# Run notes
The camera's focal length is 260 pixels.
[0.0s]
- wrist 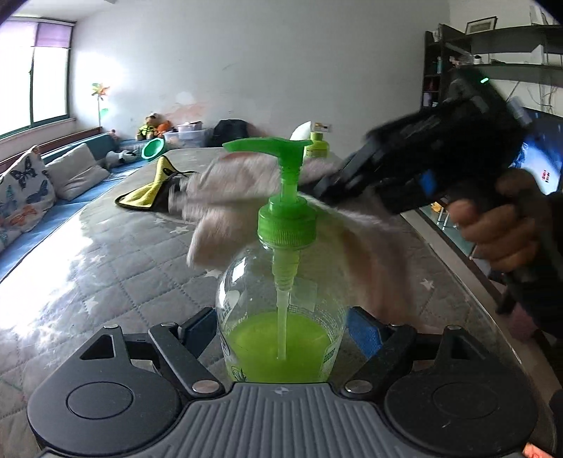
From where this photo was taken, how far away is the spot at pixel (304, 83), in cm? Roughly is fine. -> roughly 220 cm
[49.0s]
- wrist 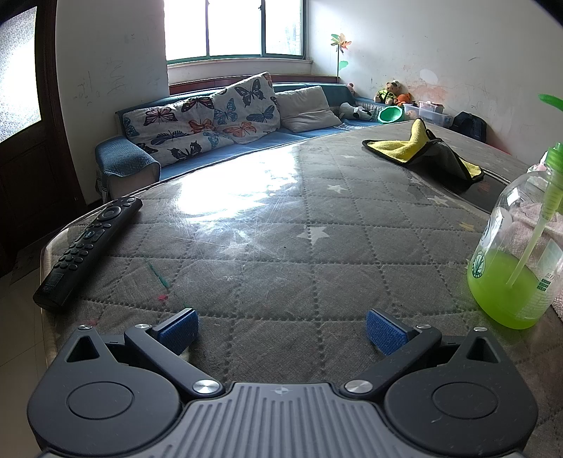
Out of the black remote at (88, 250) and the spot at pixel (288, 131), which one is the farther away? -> the spot at pixel (288, 131)
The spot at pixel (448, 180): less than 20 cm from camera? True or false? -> false
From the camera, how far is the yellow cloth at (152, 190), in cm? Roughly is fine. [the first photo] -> roughly 47 cm
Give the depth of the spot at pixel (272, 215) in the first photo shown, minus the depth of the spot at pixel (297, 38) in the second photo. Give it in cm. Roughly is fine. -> -243 cm
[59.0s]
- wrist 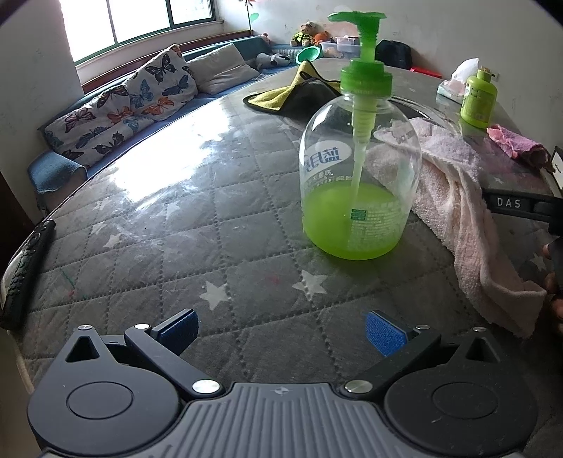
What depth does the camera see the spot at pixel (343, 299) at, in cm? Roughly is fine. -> roughly 17 cm
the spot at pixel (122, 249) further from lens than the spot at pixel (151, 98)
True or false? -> false
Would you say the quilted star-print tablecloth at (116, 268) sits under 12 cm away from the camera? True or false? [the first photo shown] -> false
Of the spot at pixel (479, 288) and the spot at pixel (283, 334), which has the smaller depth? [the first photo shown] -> the spot at pixel (283, 334)
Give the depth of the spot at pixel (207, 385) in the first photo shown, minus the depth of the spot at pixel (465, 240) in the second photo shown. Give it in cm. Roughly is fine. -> -16 cm
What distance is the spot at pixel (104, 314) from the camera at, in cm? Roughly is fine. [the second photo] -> roughly 15 cm
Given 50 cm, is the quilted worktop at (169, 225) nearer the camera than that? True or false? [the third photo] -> true
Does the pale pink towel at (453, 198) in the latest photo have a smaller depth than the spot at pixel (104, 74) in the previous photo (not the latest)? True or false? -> true
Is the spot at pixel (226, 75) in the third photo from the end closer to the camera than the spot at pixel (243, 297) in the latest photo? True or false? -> false
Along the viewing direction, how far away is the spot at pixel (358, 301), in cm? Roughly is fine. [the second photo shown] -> roughly 17 cm
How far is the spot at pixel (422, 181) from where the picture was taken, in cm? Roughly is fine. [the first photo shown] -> roughly 17 cm
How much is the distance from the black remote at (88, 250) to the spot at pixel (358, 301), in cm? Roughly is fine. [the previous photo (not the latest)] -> roughly 23 cm
